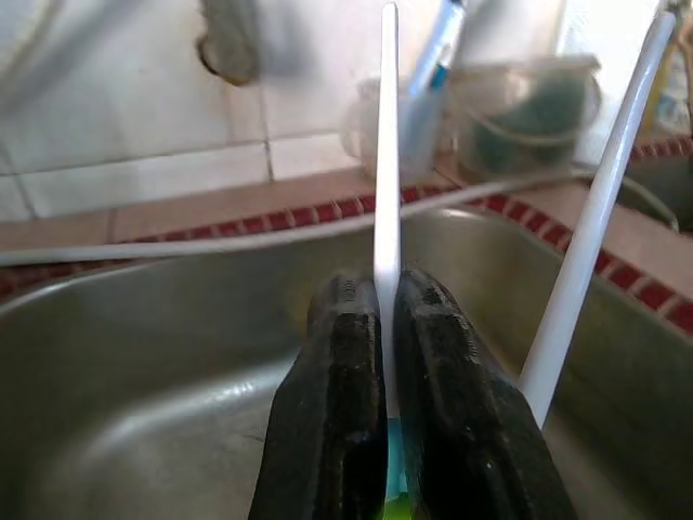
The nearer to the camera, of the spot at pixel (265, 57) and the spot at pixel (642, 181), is the spot at pixel (265, 57).
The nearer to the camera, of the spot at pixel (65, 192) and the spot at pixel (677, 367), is the spot at pixel (677, 367).
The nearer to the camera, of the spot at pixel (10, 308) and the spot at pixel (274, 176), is the spot at pixel (10, 308).
